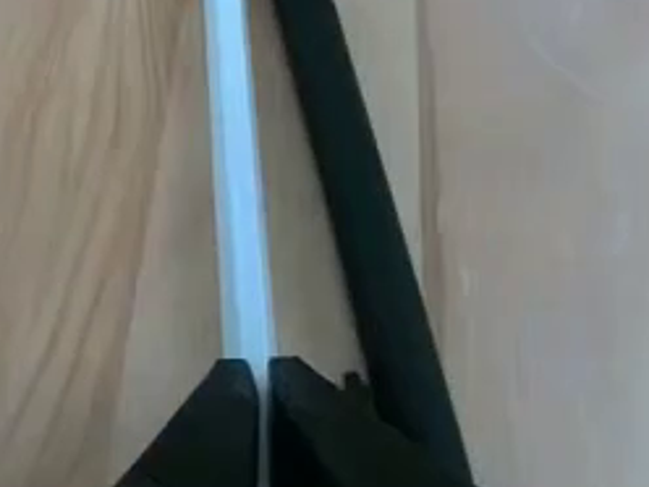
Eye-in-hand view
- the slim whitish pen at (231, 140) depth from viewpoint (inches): 3.8
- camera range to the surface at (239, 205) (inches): 3.7
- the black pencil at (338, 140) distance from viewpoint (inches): 3.9
